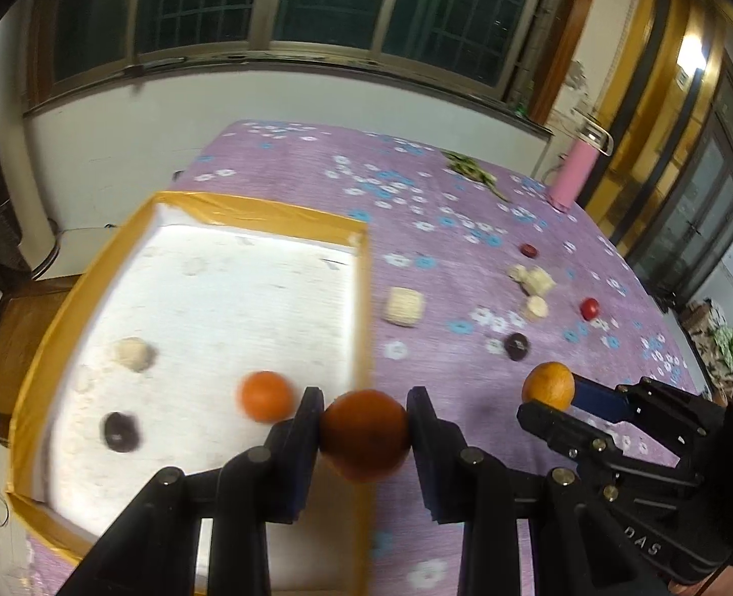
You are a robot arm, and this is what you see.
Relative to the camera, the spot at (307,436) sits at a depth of 0.08 metres.
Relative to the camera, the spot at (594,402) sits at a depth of 0.14 metres.
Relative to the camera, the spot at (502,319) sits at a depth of 0.30 metres.
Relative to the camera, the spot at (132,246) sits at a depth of 0.23 metres.
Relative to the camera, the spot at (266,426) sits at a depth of 0.18 metres.
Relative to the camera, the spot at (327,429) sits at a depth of 0.10 metres.
